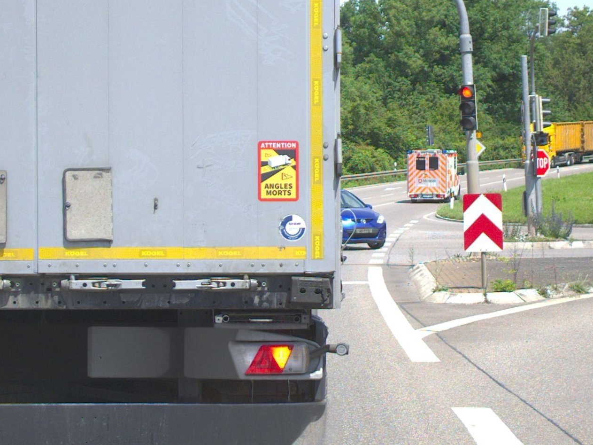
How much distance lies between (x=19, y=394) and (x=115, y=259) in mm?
1372

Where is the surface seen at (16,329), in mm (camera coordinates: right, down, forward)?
(-1588, 602, 9084)

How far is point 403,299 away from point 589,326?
4.40 meters

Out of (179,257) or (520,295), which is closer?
(179,257)

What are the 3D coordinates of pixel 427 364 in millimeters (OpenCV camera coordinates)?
(1116, 1206, 13838)

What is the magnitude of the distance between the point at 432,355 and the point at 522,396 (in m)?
2.99

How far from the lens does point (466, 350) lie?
15095 mm

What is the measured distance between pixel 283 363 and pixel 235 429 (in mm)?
434

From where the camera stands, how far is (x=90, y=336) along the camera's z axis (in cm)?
1089

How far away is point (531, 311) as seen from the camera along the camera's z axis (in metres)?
19.3

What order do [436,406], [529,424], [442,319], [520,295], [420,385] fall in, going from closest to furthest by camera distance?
1. [529,424]
2. [436,406]
3. [420,385]
4. [442,319]
5. [520,295]

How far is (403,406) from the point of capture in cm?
1121

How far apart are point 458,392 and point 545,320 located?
243 inches

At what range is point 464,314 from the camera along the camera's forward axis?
18856mm

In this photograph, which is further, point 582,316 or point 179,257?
point 582,316

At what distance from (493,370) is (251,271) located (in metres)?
7.06

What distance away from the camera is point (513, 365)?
13.7 metres

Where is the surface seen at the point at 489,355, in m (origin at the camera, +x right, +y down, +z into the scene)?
(1.74, 1.20, 14.63)

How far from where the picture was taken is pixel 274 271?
6674 millimetres

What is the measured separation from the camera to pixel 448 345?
15581mm

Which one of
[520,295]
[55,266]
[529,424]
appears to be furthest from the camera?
[520,295]

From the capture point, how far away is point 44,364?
22.5 ft

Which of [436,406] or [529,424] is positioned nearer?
[529,424]
